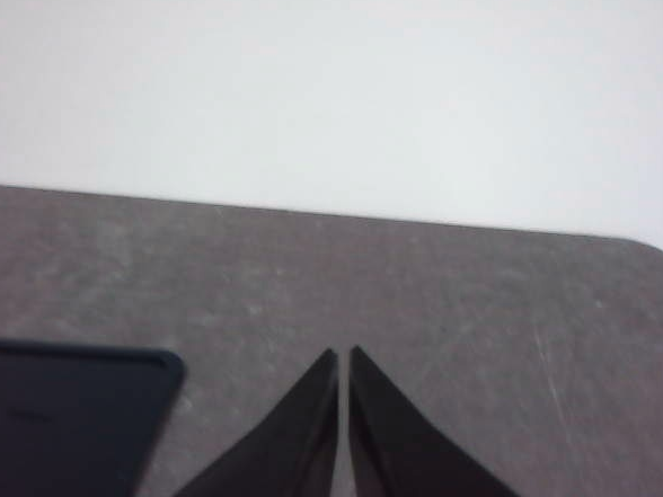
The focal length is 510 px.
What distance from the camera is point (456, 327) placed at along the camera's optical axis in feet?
1.643

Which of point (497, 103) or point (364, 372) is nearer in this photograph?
point (364, 372)

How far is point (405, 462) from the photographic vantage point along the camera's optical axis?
75 millimetres

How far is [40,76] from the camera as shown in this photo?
66.7cm

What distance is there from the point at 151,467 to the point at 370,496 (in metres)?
0.278

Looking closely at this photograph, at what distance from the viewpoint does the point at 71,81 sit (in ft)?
2.193

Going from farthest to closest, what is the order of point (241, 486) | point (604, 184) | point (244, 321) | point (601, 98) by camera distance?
point (604, 184) > point (601, 98) > point (244, 321) > point (241, 486)

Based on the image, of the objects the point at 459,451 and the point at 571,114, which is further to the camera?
the point at 571,114

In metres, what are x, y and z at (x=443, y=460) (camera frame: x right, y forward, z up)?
(0.017, 0.075, -0.031)

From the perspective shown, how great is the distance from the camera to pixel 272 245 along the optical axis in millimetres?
633

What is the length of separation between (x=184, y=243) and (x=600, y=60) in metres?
0.566

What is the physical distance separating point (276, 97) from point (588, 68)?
400 millimetres

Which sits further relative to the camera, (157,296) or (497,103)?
(497,103)

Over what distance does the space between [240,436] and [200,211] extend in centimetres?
41.9

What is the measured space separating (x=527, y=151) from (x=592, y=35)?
15.8 cm

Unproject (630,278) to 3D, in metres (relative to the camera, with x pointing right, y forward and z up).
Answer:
(0.377, 0.638, -0.038)

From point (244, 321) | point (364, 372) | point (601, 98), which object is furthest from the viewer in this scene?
point (601, 98)

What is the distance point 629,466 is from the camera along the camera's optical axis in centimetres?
35.9

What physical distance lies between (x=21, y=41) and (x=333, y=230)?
462 millimetres

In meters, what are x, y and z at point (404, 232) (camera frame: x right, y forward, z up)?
(0.102, 0.706, 0.022)

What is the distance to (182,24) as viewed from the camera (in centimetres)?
63.4

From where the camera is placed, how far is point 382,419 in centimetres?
8.7

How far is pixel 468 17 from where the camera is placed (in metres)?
0.620
